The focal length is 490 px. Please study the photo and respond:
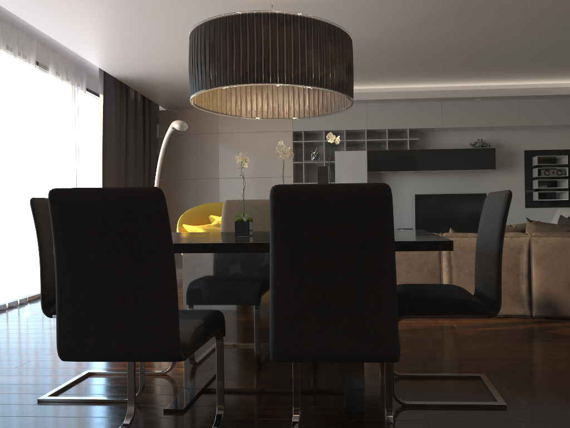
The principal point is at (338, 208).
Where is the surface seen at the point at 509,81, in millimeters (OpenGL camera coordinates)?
(2433, 1827, -6996)

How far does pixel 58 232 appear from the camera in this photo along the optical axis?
1.54 meters

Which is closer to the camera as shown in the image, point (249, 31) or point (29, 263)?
point (249, 31)

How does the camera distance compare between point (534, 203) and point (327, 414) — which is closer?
point (327, 414)

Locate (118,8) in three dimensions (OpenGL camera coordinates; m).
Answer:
(-1.74, 1.59, -3.87)

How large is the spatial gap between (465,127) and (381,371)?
540 centimetres

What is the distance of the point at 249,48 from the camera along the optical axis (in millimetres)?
2043

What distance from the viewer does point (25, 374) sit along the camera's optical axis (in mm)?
2711

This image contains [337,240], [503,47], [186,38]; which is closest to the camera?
[337,240]

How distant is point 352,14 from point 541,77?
3.87 metres

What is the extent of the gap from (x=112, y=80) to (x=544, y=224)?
521 centimetres

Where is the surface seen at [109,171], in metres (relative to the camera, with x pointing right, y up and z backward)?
(-2.80, 0.46, -6.00)

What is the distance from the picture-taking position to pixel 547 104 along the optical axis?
23.9 ft

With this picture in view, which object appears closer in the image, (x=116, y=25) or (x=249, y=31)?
(x=249, y=31)

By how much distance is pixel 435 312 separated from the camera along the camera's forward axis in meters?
2.18

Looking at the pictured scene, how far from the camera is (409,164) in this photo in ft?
24.3

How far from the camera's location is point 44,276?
2.31 metres

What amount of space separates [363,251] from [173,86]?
5.53 m

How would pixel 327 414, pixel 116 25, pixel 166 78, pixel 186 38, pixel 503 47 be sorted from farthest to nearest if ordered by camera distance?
pixel 166 78
pixel 503 47
pixel 186 38
pixel 116 25
pixel 327 414

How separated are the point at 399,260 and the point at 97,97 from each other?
16.4 feet

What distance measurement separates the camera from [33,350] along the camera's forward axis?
317 cm

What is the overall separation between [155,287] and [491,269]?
143cm

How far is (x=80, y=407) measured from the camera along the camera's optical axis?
2239mm
